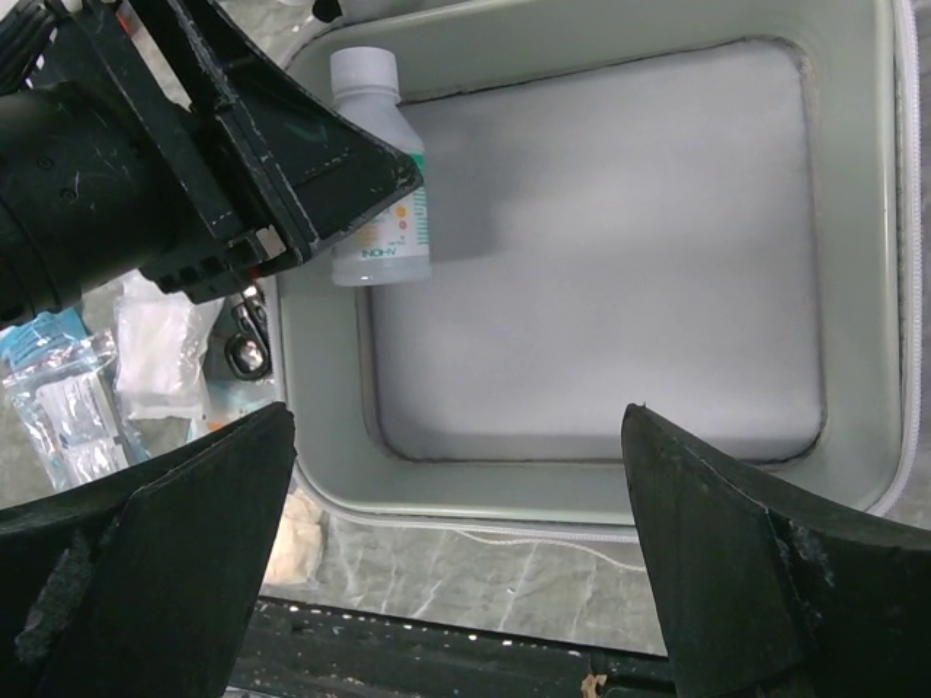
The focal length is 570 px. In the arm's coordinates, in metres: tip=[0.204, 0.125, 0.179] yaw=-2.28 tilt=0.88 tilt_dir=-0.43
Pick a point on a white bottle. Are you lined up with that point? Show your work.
White bottle: pixel (389, 250)
Going straight down, the gripper lands at: (566, 368)
Gap right in the image ≈ -0.065 m
Gap up in the image ≈ 0.055 m
Image right, in the arm's axes = (cos(yaw), sin(yaw)) = (cos(-2.28), sin(-2.28)) = (-0.651, -0.759)
Image up, in the arm's axes = (-sin(yaw), cos(yaw)) = (0.759, -0.651)
Move = gap right × image right + gap up × image up = -0.065 × (-0.651, -0.759) + 0.055 × (0.759, -0.651) = (0.084, 0.014) m
New position = tip + move = (0.204, 0.125) + (0.084, 0.014) = (0.288, 0.139) m
Distance to move = √(0.084² + 0.014²) = 0.085 m
Lined up (within 0.02 m)? 0.085 ≥ 0.02, so no
